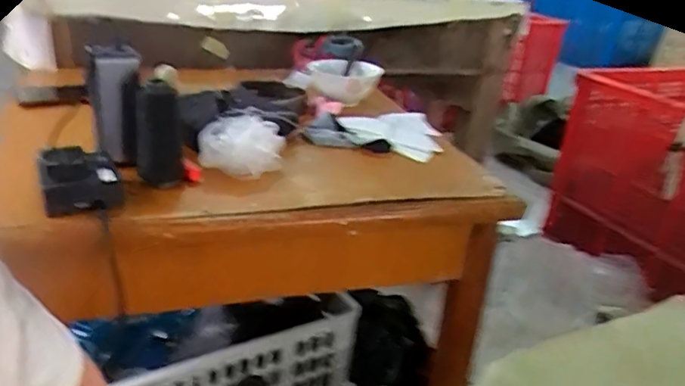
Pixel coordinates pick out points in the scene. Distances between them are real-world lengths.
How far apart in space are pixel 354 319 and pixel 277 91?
40.5 cm

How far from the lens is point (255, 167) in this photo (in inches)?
26.16

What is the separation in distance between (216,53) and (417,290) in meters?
0.67

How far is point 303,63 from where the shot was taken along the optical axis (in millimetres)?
1174

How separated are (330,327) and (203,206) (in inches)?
16.83

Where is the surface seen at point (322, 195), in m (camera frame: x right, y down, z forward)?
(-0.028, 0.004, 0.800)

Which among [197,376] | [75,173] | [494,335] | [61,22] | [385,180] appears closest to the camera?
[75,173]

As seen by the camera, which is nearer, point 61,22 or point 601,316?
point 61,22

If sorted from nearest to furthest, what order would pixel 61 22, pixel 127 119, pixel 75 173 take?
pixel 75 173 < pixel 127 119 < pixel 61 22

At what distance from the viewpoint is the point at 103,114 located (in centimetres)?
64.9

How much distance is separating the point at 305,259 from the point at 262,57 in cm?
78.0

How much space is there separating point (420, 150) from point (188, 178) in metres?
0.35

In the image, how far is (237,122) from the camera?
70.2 centimetres

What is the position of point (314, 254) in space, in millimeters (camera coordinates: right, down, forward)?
(-32, 69, 649)

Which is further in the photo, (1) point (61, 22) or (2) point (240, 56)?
(2) point (240, 56)

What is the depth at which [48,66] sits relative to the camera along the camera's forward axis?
1.07 meters

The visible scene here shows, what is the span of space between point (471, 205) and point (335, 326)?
394mm

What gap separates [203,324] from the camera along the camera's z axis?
36.96 inches

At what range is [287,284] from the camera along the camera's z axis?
656 mm

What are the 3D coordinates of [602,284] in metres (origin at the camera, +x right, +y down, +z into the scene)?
(0.638, 0.223, 1.415)

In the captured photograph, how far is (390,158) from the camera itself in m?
0.77

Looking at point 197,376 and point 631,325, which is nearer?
point 197,376

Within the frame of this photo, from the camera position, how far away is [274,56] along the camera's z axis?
1.29 metres
